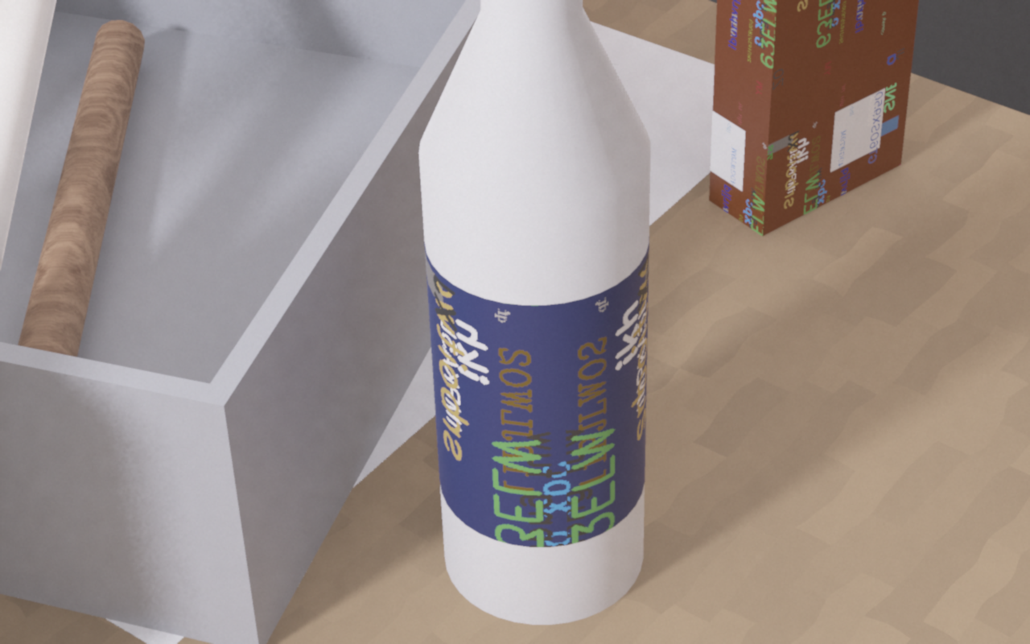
I want to know how far the surface at (x=992, y=87) is from the camera.
233.6 cm
Measure the surface at (x=431, y=431) to the surface at (x=357, y=101), straight line.
24.9 cm
Do you think the surface at (x=357, y=101) or the surface at (x=611, y=86) is closer to the camera?
the surface at (x=611, y=86)
Can you tell me which is farther away, the surface at (x=122, y=358) or the surface at (x=244, y=92)?
the surface at (x=244, y=92)
What depth does the camera see the surface at (x=431, y=431) at?
86.5 cm
How far does the surface at (x=294, y=37) lie from the point of view of this shot?
109.2 cm
